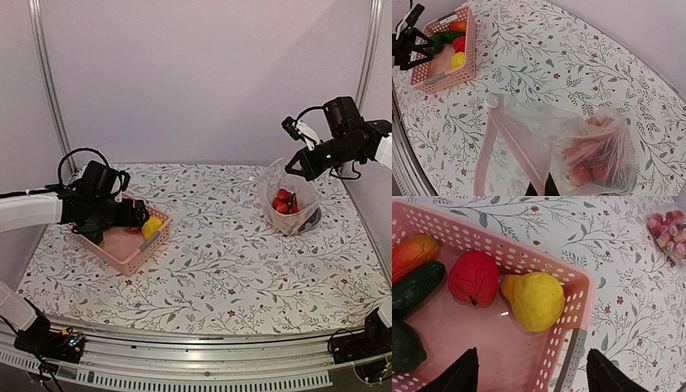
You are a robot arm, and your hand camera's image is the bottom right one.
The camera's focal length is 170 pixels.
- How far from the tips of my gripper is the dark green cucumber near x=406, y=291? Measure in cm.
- 18.2 cm.
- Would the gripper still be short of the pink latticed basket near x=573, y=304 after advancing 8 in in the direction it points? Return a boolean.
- False
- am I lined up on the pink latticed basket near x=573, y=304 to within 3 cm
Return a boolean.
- False
